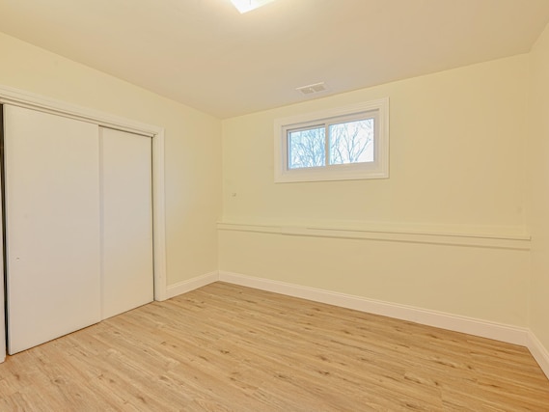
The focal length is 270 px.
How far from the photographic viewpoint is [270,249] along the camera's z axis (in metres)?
3.59

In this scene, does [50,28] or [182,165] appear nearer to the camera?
[50,28]

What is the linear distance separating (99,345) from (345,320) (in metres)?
2.24

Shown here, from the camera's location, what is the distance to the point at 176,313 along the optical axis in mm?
2828

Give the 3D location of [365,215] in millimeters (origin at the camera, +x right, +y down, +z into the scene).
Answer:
(999, 109, 2979)

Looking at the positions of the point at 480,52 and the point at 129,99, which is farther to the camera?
the point at 129,99

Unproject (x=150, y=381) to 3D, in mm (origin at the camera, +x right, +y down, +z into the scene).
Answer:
(-844, 1188, 1771)

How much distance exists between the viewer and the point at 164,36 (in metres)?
1.98

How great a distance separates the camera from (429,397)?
65.7 inches

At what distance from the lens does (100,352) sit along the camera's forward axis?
2.08 m

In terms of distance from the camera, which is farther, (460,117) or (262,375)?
(460,117)

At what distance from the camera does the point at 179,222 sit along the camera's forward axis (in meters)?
3.39

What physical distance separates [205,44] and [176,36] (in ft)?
0.76

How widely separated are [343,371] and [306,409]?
0.46 metres

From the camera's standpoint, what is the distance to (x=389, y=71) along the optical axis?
2.58 m

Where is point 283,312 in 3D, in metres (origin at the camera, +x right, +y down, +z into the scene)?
(0.09, 1.16, 2.90)

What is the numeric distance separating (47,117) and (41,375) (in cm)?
200

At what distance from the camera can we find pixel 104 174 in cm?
265

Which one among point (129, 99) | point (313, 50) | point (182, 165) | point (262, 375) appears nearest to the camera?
point (262, 375)

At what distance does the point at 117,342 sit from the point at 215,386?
109cm

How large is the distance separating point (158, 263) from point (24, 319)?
1.25 metres

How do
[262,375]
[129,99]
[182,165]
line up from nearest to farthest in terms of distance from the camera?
[262,375] < [129,99] < [182,165]

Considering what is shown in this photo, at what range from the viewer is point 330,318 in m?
2.75
